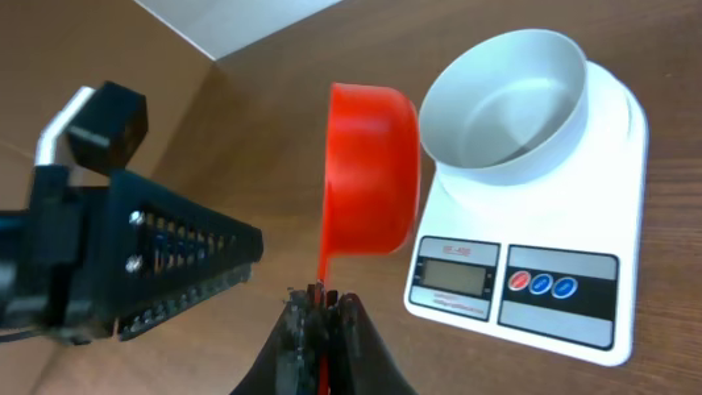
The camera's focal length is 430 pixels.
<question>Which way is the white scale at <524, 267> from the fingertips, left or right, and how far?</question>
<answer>It's 130 millimeters right.</answer>
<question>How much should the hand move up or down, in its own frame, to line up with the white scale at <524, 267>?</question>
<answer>It's 117 millimeters down in the gripper's frame.</answer>
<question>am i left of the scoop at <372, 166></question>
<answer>Yes</answer>
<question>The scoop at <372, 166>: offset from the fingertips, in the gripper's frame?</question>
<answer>You'd move 10 millimeters right, 22 millimeters up and 30 millimeters forward.</answer>
